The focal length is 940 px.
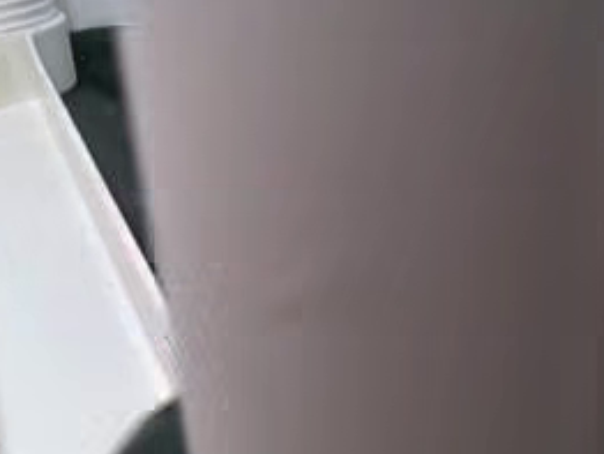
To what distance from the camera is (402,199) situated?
50mm

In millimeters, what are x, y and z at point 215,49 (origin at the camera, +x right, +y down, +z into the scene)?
(-5, -10, 54)

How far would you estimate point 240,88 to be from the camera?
0.178ft

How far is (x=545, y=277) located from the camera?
0.049 meters

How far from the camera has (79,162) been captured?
30.5 cm

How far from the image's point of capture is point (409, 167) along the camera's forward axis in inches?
1.95

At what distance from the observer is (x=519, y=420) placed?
0.052 metres

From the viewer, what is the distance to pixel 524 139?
0.047m

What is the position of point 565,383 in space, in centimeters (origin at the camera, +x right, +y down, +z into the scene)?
(1.5, 0.9, 5.1)

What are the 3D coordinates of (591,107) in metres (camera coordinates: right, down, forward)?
(0.014, -0.006, 0.045)

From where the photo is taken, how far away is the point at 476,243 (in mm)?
50

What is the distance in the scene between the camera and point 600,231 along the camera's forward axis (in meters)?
0.047
